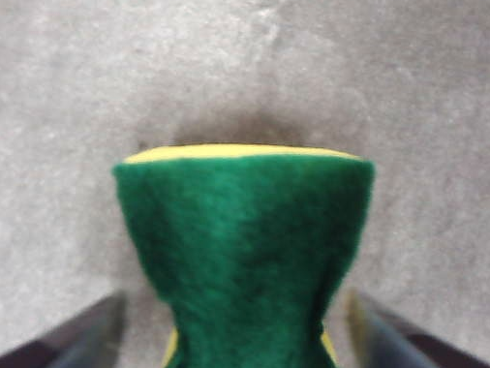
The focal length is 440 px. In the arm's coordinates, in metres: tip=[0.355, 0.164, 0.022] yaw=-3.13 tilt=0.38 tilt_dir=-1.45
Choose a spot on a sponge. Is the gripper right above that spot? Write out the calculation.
Sponge: at (245, 228)
Spot straight below the gripper: (237, 299)
Error right in the picture ≈ 0.002 m
Error up in the picture ≈ 0.023 m
Picture right, in the arm's axes = (cos(yaw), sin(yaw)) = (cos(-3.13), sin(-3.13)) = (-1.000, -0.012)
Picture up, in the arm's axes = (-sin(yaw), cos(yaw)) = (0.012, -1.000)
Move = error right · picture right + error up · picture up = 0.002 · (-1.000, -0.012) + 0.023 · (0.012, -1.000) = (-0.002, -0.023) m
New position = tip + move = (0.355, 0.164) + (-0.002, -0.023) = (0.353, 0.141) m
Distance to move = √((-0.002)² + (-0.023)²) = 0.023 m
Lined up (within 0.02 m)? 0.023 ≥ 0.02, so no
